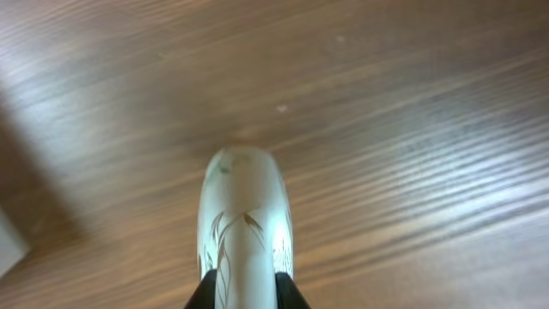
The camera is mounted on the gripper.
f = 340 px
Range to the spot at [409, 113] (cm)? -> 27.7 centimetres.
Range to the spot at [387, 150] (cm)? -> 28.6 centimetres.
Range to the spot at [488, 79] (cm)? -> 27.2 centimetres.
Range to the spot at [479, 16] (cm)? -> 25.8 centimetres.
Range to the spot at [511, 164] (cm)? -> 29.5 centimetres.
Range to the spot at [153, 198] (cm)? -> 28.9 centimetres.
